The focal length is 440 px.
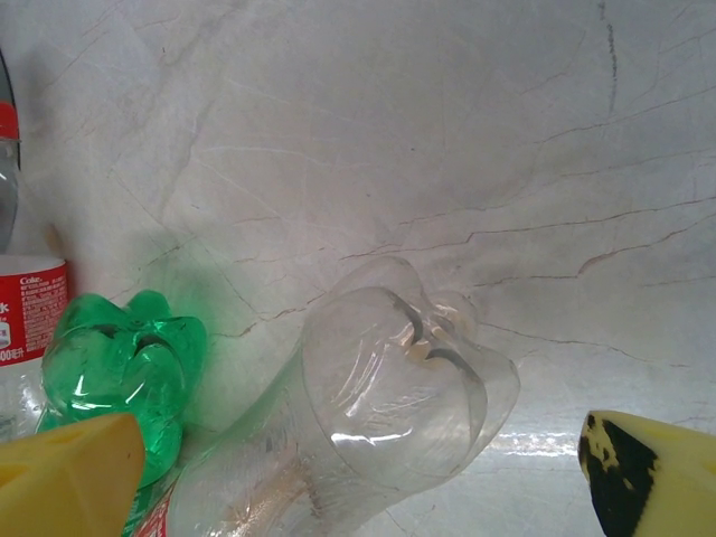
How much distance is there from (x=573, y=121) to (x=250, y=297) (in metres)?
0.14

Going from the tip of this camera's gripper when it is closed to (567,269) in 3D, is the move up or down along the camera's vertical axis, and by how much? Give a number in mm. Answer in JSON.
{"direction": "up", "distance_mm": 35}

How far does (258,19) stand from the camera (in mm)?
171

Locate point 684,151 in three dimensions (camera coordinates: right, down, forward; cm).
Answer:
(8.9, -3.2, 11.6)

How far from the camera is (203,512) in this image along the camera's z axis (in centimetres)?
14.4

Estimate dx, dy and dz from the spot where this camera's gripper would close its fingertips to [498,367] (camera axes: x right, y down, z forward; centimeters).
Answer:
(4.7, -0.2, 5.4)

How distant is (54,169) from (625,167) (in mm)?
275

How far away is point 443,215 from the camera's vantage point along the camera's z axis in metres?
0.15

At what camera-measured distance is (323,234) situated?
0.17 meters

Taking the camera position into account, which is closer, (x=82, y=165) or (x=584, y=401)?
(x=584, y=401)

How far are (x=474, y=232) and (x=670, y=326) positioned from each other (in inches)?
2.41

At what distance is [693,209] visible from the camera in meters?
0.12

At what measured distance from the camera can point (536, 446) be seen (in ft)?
0.48

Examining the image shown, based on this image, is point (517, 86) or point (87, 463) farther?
point (517, 86)

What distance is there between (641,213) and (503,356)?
5.9cm

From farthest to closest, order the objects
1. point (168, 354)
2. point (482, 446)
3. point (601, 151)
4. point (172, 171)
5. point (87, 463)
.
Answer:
1. point (172, 171)
2. point (168, 354)
3. point (482, 446)
4. point (601, 151)
5. point (87, 463)

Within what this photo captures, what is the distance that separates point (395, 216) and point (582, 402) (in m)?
0.09

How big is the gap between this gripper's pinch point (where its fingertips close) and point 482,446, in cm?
8.0

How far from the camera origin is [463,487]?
0.16m

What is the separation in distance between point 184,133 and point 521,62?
0.468 feet

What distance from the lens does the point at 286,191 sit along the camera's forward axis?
0.577 feet

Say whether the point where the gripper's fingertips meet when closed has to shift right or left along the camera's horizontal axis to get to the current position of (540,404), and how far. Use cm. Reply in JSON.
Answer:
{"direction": "right", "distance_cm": 6.0}

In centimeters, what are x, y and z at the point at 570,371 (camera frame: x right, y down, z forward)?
(6.8, 3.2, 13.7)

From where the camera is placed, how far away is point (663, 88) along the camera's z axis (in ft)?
0.38

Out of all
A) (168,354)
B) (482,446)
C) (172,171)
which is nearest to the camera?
(482,446)

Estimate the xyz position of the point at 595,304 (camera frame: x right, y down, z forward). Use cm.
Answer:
(7.3, 1.0, 13.1)
